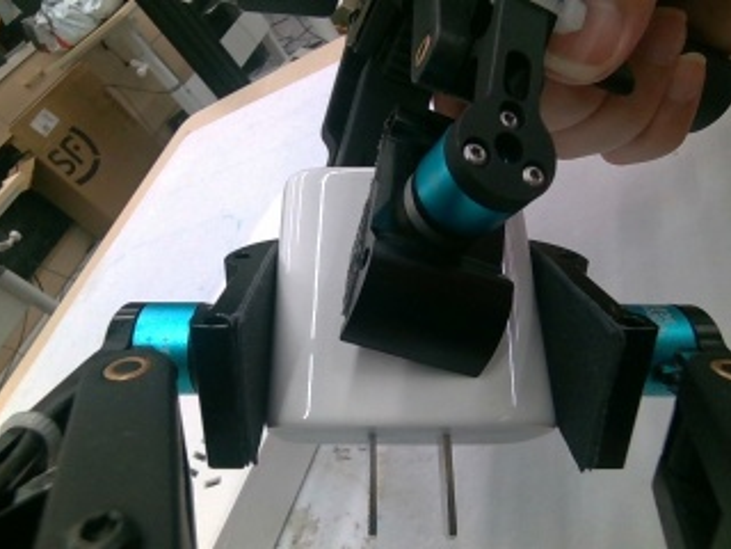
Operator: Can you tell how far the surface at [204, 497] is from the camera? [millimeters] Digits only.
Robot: 180
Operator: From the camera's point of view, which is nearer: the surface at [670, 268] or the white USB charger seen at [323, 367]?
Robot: white USB charger seen at [323, 367]
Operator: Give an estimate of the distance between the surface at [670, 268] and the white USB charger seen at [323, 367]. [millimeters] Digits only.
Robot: 146
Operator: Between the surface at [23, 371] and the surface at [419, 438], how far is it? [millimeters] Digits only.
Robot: 453
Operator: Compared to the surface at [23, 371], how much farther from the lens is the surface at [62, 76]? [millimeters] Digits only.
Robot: 2633
